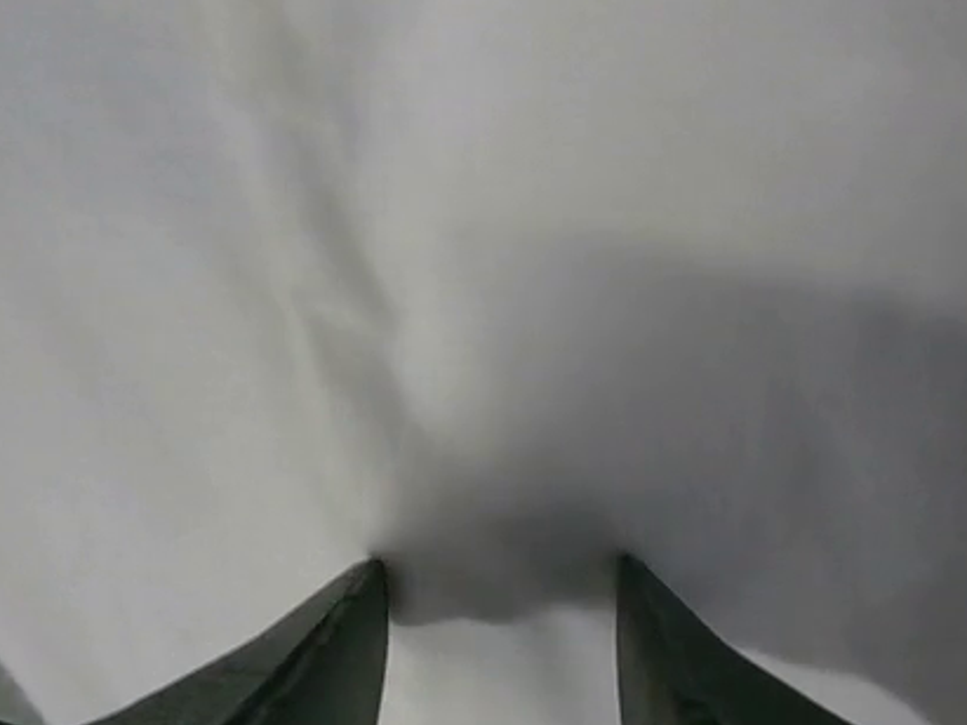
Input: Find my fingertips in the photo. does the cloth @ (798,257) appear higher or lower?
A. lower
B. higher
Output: B
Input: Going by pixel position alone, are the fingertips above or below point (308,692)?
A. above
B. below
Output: A
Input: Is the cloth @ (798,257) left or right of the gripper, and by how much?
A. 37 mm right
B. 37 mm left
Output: A
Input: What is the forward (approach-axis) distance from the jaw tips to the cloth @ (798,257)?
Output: 9 mm
